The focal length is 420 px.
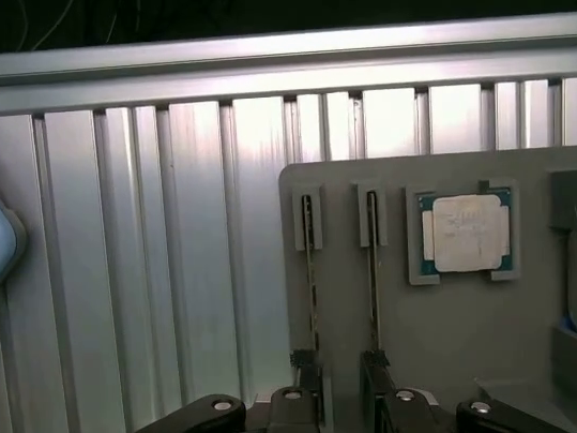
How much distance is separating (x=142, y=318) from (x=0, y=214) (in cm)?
10.0

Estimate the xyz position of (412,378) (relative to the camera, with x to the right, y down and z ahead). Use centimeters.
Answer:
(7.6, 9.9, 25.0)

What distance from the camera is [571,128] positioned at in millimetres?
245

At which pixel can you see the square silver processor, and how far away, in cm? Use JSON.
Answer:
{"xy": [466, 234], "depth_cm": 23.1}

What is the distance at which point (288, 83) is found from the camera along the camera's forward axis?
0.256 m

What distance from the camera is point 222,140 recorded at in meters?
0.263

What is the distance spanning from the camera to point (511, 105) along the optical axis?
0.248 metres

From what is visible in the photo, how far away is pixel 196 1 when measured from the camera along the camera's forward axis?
1041 mm

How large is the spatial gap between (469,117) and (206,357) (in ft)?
0.720

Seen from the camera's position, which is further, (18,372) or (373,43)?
(18,372)

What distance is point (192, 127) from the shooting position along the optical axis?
0.861 ft

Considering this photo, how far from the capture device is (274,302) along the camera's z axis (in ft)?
0.852

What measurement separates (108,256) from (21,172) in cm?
7.5

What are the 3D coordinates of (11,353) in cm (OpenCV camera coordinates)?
(-18.1, 8.9, 27.5)

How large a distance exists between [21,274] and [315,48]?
23.1cm

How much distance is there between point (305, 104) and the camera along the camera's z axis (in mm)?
257

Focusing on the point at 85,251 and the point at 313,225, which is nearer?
the point at 313,225

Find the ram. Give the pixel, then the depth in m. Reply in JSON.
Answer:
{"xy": [371, 263], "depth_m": 0.241}

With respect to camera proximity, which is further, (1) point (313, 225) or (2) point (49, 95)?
(2) point (49, 95)
